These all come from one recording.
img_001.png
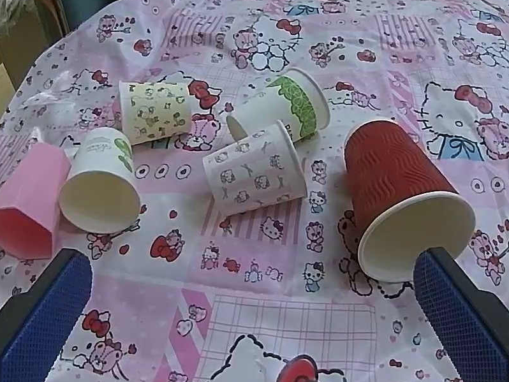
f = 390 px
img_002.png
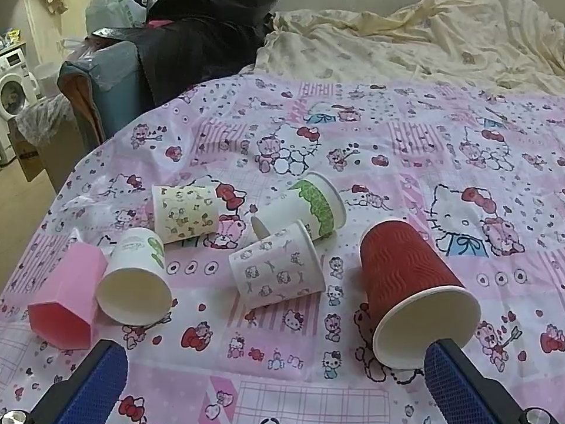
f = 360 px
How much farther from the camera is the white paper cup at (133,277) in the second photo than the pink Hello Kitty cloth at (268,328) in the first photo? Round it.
5 cm
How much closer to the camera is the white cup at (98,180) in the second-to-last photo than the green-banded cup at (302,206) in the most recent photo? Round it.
6 cm
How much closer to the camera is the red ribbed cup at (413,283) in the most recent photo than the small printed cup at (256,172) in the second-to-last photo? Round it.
6 cm
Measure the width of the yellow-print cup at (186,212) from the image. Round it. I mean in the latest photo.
Approximately 7 cm
